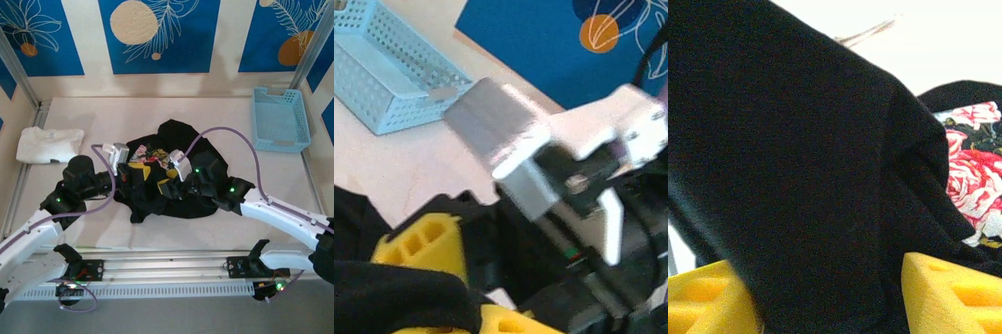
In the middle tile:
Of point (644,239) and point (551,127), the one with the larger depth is point (644,239).
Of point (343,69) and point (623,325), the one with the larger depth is point (343,69).
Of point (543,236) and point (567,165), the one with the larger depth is point (543,236).
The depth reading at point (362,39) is 81.6cm.
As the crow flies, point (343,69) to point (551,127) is 55.2cm.
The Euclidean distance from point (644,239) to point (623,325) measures 4.7cm.
